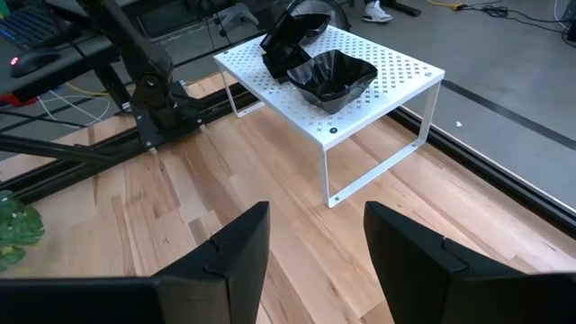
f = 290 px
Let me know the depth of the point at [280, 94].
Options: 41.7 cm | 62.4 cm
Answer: 41.7 cm
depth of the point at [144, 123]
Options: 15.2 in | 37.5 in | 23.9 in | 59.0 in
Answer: 23.9 in
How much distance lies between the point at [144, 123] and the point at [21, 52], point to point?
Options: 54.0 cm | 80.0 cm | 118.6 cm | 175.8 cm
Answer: 54.0 cm
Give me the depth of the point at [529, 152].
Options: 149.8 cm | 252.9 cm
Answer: 149.8 cm
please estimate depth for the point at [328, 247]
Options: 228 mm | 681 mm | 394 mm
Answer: 394 mm
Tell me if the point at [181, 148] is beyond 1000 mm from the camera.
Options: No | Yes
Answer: No
